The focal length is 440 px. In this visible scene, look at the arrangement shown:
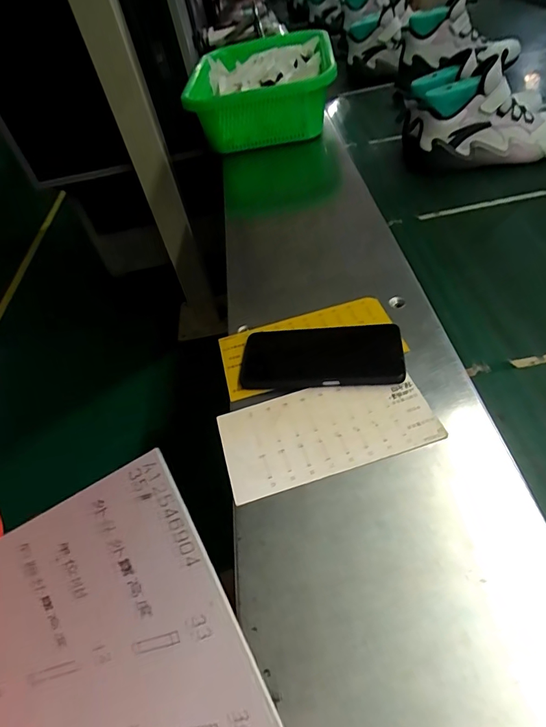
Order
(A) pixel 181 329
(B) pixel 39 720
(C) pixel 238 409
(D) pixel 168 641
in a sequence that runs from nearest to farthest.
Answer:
(D) pixel 168 641
(B) pixel 39 720
(C) pixel 238 409
(A) pixel 181 329

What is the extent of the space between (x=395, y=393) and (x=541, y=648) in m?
0.21

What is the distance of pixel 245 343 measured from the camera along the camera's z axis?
501mm

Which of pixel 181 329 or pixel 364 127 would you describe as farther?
pixel 181 329

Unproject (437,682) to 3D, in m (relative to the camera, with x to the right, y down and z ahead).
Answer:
(0.102, 0.198, 0.270)

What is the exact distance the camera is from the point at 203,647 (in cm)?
8.1

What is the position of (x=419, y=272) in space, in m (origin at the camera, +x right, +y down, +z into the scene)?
(0.188, -0.117, 0.560)

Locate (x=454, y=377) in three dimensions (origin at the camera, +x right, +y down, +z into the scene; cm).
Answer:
(17.4, 1.3, 41.8)

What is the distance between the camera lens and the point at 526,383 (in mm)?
435

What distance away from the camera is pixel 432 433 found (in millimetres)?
385

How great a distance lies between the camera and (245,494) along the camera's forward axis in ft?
1.22

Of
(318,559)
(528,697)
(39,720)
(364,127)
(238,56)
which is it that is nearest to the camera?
(39,720)

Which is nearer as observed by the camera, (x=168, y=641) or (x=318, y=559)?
(x=168, y=641)

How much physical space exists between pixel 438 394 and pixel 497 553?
0.468 feet

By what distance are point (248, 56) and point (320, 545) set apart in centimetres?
104.7

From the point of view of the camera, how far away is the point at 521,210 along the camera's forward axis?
64.0 centimetres

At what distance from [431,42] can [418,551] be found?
1011 mm

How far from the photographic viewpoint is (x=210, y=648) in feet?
0.27

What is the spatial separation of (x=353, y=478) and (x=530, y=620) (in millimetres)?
149

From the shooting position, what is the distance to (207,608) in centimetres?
8.1

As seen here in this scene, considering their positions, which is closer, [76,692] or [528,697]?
[76,692]

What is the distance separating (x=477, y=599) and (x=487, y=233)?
1.673 ft

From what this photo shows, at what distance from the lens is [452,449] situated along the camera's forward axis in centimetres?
37.1
